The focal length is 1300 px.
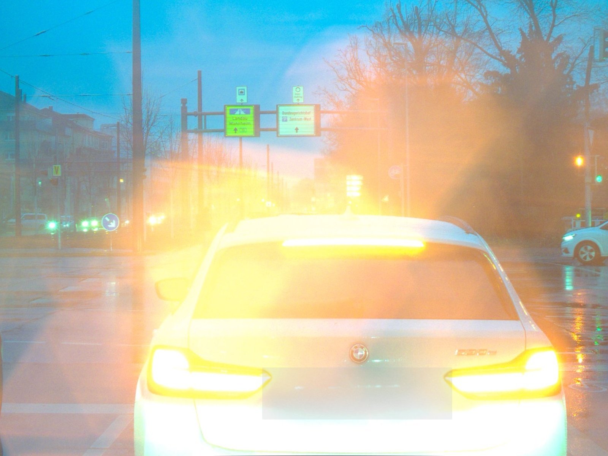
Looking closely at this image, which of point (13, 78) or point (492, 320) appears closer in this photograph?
point (492, 320)

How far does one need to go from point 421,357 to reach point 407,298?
22 cm

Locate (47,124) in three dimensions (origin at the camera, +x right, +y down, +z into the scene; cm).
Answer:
(-953, -384, 4853)

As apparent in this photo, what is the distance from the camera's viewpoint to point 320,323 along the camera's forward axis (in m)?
4.87

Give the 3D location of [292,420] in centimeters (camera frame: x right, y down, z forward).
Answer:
(-4, 71, 486)

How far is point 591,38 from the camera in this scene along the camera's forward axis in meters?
16.6

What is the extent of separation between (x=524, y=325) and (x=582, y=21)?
12341mm

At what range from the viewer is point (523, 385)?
193 inches

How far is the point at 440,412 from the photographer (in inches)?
191

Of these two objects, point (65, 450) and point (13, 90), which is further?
point (13, 90)

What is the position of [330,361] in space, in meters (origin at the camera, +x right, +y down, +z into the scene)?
(0.10, 0.49, 4.85)

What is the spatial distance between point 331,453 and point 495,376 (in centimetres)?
68

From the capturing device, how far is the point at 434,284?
195 inches

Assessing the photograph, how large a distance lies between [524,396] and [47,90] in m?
45.3

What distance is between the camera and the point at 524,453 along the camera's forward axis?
486 centimetres

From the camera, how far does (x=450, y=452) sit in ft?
15.9

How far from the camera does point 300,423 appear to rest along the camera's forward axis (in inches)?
191

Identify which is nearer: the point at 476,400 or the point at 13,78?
the point at 476,400

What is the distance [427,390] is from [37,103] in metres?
45.1

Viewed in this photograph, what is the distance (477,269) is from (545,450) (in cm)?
72

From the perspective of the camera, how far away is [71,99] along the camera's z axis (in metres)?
48.8
